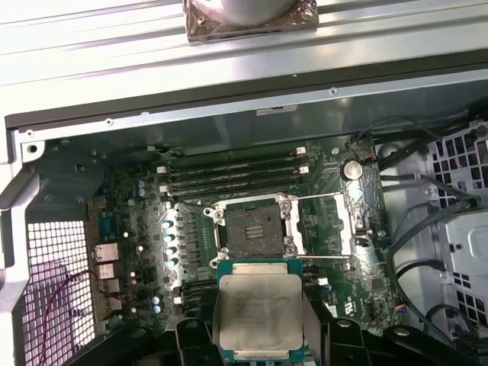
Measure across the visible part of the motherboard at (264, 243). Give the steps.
Real size ≈ 30.0 cm
Endpoints: (96, 260), (387, 232)
Apparent size = √((387 - 96)² + (260 - 232)²) = 292 px
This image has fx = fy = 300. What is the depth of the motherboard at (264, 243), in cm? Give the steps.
Depth = focal length × real size / apparent size = 300 × 30.0 / 292 = 30.8 cm
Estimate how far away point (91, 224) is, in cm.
30.1
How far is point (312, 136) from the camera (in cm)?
32.8
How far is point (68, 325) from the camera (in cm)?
24.6
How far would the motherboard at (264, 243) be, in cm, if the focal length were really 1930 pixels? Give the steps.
Depth = focal length × real size / apparent size = 1930 × 30.0 / 292 = 198.3 cm
